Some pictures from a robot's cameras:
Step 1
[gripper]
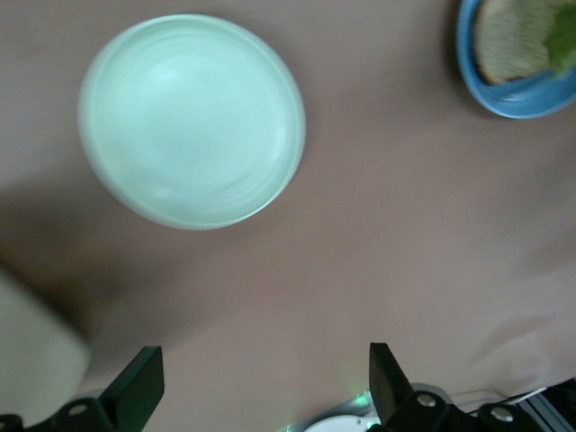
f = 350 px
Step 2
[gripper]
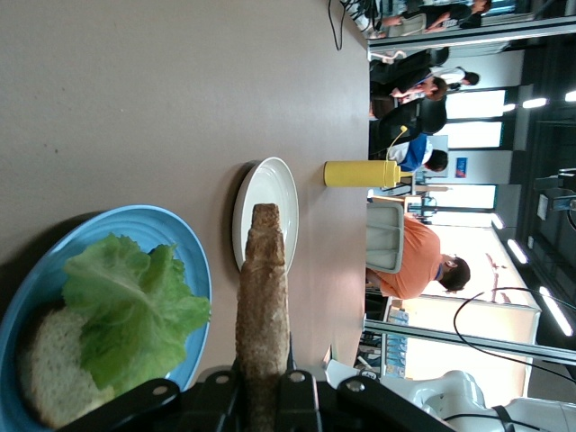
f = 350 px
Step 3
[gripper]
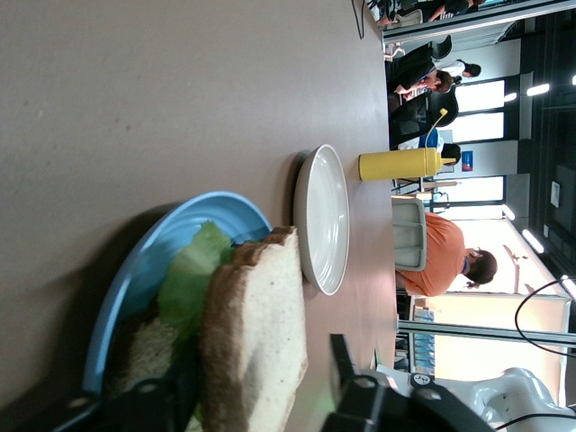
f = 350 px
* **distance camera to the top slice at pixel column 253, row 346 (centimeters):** 14.4
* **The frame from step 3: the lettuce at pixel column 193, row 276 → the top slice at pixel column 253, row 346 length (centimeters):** 4.7
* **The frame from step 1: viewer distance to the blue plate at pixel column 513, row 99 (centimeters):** 39.0
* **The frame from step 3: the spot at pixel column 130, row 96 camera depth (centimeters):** 19.4
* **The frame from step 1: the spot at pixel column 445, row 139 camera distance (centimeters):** 40.9
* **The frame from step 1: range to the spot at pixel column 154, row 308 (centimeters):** 44.0
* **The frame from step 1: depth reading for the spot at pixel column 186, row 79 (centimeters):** 32.4
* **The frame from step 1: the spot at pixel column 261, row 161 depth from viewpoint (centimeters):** 37.0
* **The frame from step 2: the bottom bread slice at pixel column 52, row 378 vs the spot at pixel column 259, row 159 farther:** spot at pixel column 259, row 159
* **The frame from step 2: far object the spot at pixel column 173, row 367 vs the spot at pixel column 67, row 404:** spot at pixel column 173, row 367
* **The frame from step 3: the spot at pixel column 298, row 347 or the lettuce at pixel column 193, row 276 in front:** lettuce at pixel column 193, row 276
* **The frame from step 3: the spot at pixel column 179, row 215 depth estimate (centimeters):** 20.7
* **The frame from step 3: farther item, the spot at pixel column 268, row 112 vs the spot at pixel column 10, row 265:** spot at pixel column 268, row 112
